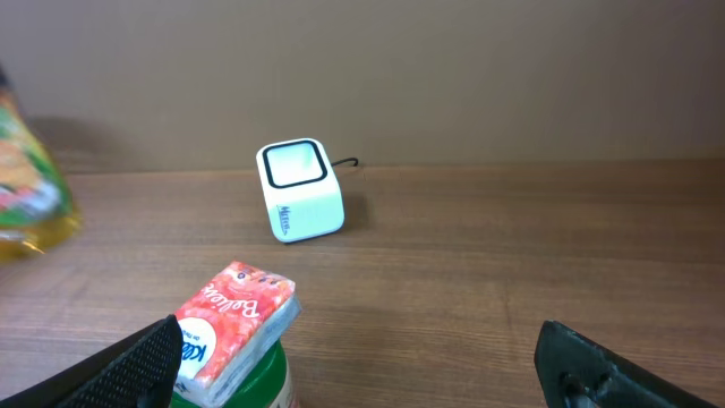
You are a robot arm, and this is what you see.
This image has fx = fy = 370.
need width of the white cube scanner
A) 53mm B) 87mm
B
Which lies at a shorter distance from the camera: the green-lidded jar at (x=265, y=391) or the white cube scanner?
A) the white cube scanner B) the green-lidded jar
B
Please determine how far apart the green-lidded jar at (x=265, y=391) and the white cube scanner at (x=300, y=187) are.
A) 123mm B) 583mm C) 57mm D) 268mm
D
